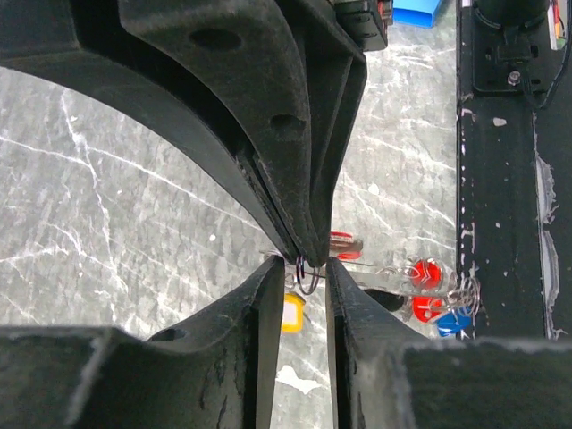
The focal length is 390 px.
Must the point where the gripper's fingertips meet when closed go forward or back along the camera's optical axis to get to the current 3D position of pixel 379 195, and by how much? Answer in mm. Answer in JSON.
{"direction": "forward", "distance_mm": 197}

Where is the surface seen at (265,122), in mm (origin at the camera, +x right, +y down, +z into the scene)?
(-4, -21, 89)

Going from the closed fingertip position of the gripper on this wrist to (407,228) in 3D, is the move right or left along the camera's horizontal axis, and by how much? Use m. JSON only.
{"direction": "right", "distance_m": 0.098}

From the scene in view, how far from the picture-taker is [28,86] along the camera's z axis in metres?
0.55

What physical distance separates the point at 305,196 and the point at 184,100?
0.04 metres

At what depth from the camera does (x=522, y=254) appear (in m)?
0.29

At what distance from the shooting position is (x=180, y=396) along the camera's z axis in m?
0.05

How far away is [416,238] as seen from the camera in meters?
0.32

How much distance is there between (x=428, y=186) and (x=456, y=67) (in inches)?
5.26

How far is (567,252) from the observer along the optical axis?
279 mm

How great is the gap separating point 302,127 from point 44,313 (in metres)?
0.41

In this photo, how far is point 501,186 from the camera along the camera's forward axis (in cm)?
31.5

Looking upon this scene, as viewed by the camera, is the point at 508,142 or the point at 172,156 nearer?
the point at 508,142

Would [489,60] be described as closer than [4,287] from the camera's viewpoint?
Yes

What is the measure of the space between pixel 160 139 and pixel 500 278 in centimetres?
37.2

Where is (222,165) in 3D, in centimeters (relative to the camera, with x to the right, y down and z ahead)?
(-1.7, -1.3, 10.9)

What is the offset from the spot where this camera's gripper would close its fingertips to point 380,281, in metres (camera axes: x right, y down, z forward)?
(0.072, 0.037, 0.169)

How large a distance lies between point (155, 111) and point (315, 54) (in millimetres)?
49

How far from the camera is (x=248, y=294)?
4.02 inches

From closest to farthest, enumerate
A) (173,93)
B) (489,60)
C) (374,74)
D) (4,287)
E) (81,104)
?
1. (173,93)
2. (489,60)
3. (374,74)
4. (4,287)
5. (81,104)

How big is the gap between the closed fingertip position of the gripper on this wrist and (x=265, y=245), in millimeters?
213

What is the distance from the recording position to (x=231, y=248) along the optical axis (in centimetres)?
37.0

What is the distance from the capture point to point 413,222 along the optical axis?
1.077 ft

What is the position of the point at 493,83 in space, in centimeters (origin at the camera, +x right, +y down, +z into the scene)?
(19.5, -12.3, 34.4)

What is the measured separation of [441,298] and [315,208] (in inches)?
8.47

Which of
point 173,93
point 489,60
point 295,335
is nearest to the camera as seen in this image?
point 173,93
